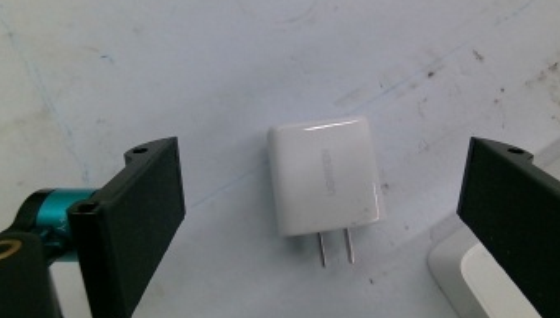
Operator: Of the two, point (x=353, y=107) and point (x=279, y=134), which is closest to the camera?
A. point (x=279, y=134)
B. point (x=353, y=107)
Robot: A
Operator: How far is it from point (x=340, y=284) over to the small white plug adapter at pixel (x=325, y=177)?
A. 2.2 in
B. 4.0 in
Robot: A
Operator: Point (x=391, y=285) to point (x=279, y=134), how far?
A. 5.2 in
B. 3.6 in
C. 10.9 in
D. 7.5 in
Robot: B
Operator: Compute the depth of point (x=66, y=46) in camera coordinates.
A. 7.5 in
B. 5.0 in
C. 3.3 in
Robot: A
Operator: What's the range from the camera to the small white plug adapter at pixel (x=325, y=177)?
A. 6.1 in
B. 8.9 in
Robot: A
